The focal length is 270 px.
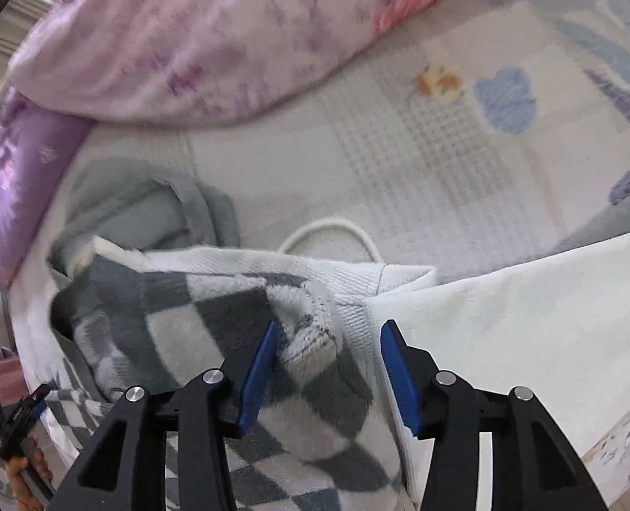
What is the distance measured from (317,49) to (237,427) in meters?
0.224

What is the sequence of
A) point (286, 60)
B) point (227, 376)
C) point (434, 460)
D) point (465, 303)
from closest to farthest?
point (434, 460) → point (227, 376) → point (465, 303) → point (286, 60)

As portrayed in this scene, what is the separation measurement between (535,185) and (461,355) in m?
0.112

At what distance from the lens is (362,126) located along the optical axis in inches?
6.17

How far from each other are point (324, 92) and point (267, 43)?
0.058 meters

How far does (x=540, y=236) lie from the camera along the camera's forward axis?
0.119 metres

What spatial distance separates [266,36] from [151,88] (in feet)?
0.397

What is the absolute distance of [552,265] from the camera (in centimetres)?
11.2

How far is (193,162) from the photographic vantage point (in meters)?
0.198

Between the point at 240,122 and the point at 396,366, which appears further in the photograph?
the point at 240,122

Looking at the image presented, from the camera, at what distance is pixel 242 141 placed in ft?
0.608

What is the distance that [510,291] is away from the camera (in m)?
0.120

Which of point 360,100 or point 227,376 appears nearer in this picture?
point 227,376

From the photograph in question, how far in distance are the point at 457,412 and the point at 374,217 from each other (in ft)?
0.383

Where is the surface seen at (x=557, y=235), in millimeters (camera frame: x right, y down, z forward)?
(146, -13, 114)

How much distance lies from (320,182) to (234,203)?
64mm

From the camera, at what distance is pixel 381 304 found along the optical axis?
130 millimetres

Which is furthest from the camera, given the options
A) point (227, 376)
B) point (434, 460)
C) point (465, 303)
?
point (465, 303)

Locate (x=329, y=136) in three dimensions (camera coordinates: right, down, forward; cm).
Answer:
(0.9, -7.7, 16.4)

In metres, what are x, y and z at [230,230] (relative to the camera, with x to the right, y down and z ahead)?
(-0.058, -0.018, 0.181)

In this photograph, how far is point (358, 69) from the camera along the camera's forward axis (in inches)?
6.17

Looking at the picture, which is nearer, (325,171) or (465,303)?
(465,303)

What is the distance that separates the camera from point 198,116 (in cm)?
19.0
